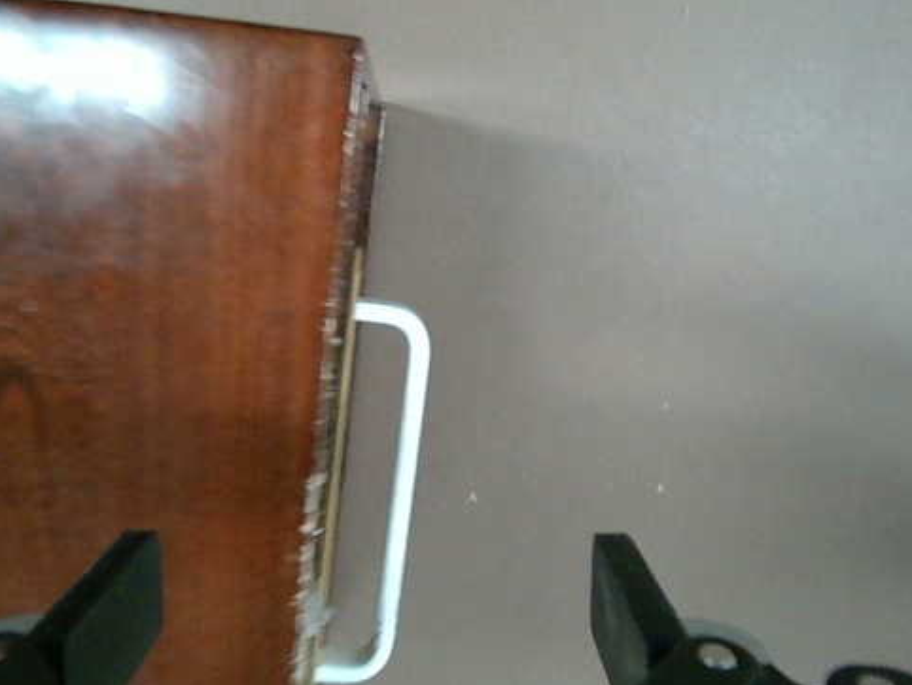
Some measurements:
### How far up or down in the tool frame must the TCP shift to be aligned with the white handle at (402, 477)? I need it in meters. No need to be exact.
down by 0.08 meters

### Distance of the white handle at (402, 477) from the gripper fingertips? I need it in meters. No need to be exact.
0.30 meters

